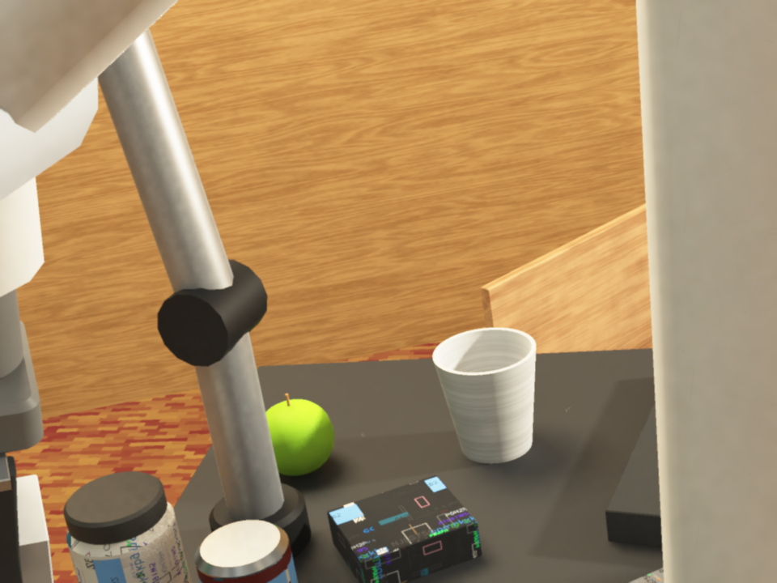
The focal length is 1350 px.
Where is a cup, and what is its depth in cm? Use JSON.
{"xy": [490, 397], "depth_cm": 101.4}
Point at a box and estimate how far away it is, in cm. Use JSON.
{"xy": [405, 533], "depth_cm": 92.5}
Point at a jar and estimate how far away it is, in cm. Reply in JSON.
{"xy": [125, 532], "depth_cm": 76.9}
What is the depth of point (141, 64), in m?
0.841
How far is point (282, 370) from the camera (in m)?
1.256
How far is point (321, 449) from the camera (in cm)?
105.3
